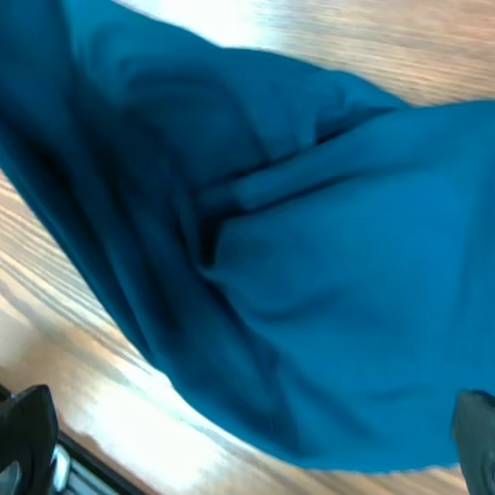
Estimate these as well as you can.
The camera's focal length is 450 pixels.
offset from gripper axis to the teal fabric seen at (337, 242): right 4.5 cm; down 4.3 cm
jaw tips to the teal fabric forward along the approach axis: 18.5 cm
